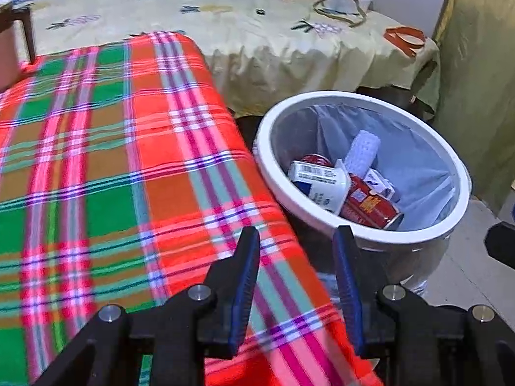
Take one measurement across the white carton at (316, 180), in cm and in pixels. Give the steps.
Actual span ≈ 7.2 cm
Endpoints: (290, 168), (347, 195)
Span in the image = √((347 − 290)² + (195 − 168)²) = 63 px
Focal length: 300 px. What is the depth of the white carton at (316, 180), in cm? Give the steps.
Depth = focal length × actual span ÷ span in the image = 300 × 7.2 ÷ 63 = 34.3 cm
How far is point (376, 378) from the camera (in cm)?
15.0
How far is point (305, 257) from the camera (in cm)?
21.7
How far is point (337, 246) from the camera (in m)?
0.11
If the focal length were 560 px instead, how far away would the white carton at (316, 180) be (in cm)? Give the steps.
Depth = focal length × actual span ÷ span in the image = 560 × 7.2 ÷ 63 = 64.0 cm
